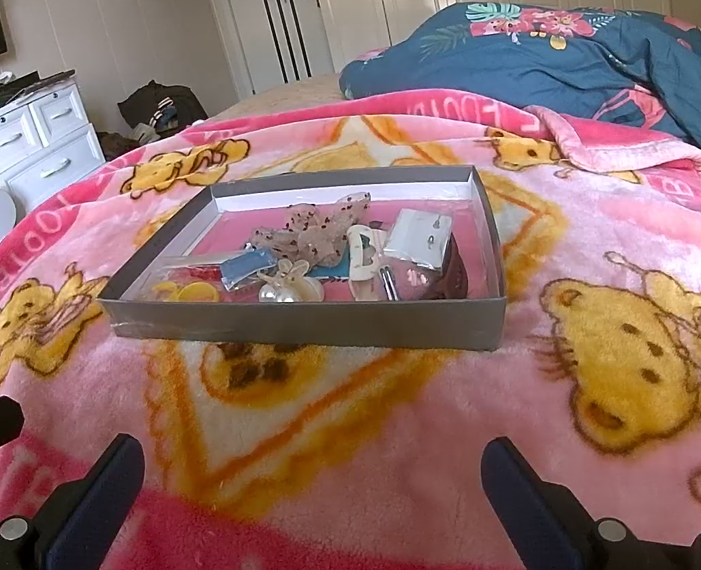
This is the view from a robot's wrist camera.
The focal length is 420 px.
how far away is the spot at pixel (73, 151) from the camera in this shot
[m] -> approx. 1.340 m
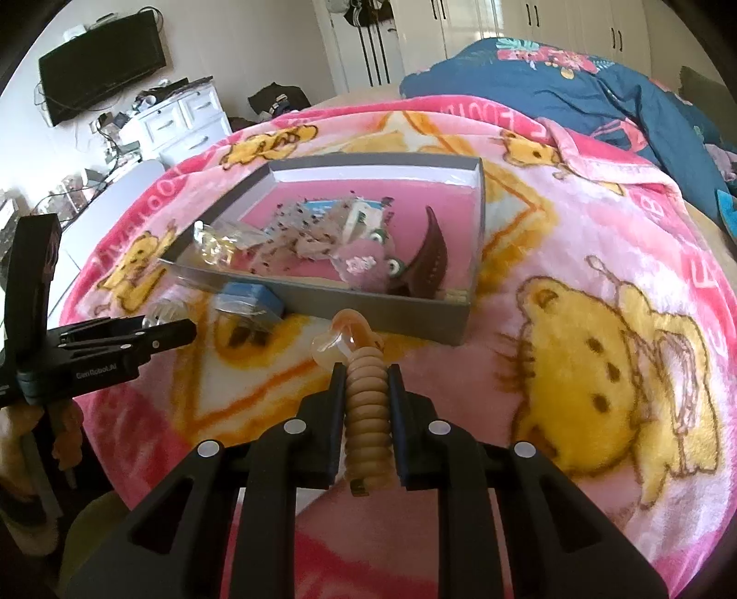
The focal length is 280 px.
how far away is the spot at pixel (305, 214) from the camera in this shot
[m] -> approx. 0.258 m
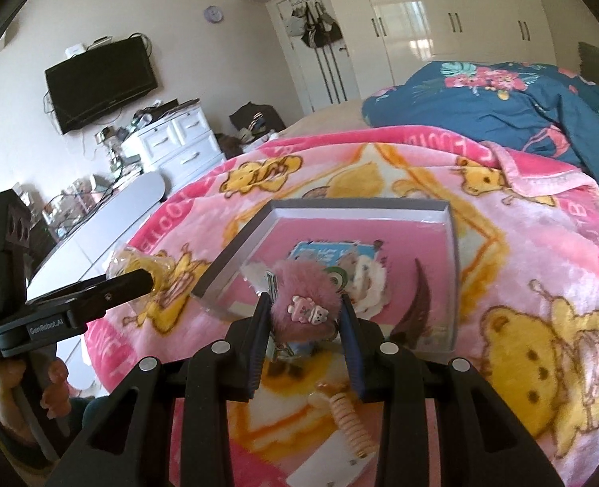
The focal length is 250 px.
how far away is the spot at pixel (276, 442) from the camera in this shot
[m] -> approx. 0.164 m
